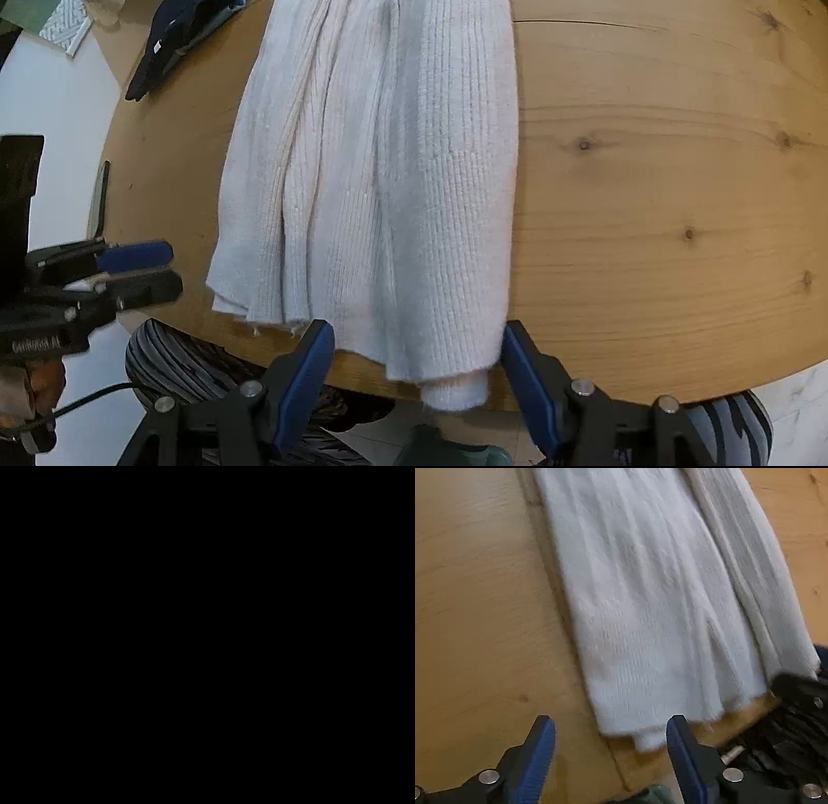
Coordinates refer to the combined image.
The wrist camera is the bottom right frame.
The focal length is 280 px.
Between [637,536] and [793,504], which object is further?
[793,504]

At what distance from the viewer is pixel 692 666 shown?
0.631 ft

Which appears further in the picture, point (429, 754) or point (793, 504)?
point (793, 504)

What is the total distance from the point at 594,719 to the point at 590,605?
75 millimetres

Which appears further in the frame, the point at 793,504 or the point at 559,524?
the point at 793,504

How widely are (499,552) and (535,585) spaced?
35 millimetres

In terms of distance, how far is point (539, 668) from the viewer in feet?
0.565

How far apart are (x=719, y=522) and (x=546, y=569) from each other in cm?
14.6

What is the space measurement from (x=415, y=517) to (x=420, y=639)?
9.6 cm

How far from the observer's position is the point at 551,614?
178 mm

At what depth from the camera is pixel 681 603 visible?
19.1 cm

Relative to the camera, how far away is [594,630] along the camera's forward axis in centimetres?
17.6

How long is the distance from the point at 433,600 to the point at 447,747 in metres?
0.098

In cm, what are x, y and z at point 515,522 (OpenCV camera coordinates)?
(-7.5, -8.1, 17.8)

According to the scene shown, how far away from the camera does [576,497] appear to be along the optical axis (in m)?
0.178

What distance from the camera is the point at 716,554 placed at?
20.9cm

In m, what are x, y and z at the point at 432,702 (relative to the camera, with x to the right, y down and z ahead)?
(-0.122, 0.042, 0.147)

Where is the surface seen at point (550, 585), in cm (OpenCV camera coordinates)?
(-4.7, -3.4, 18.0)

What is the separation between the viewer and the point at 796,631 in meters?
0.207

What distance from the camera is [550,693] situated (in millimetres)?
173

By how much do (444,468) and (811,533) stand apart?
1.353ft
